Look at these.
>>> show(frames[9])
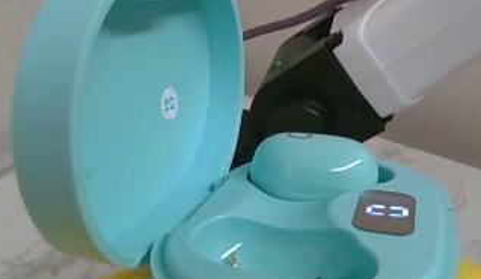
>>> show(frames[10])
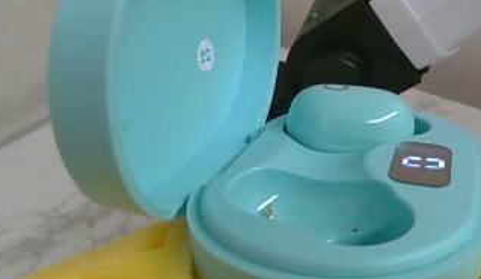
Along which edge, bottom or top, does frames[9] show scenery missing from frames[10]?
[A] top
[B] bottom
[A] top
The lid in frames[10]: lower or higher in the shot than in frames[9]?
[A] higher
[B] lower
[A] higher
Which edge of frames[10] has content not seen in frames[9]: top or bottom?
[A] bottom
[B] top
[A] bottom
